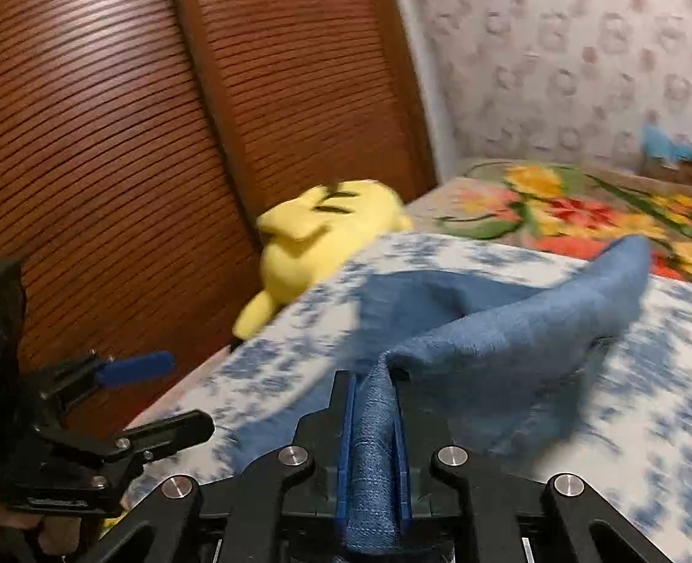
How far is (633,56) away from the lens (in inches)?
46.79

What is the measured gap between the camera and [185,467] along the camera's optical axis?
0.999 feet

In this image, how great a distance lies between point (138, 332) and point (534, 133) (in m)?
2.047

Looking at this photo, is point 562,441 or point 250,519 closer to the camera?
point 250,519

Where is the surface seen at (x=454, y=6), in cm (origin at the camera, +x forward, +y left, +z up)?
(165.1, -57.2, 152.5)

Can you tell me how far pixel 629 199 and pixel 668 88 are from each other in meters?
0.920

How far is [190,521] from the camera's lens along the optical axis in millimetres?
64

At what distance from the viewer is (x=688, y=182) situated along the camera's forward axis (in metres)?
1.134

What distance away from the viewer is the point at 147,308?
80.1 centimetres

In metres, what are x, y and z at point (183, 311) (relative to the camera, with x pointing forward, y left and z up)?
(0.869, 0.395, -0.072)

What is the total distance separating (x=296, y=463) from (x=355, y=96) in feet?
3.829

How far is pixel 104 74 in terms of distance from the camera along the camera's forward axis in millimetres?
610

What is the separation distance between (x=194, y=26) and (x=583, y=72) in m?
1.750

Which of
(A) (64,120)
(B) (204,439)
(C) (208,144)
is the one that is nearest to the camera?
(B) (204,439)

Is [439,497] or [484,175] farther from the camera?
[484,175]

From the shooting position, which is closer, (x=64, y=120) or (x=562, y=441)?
(x=562, y=441)

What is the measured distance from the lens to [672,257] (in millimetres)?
689

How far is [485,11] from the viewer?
1566 millimetres

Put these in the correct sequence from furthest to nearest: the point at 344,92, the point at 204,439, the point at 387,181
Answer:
the point at 387,181
the point at 344,92
the point at 204,439

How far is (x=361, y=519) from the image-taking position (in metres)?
0.081

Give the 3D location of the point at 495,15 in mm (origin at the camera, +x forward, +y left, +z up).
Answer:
(1538, -759, 1408)

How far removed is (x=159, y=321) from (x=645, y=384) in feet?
2.975

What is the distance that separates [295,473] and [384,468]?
0.088 feet
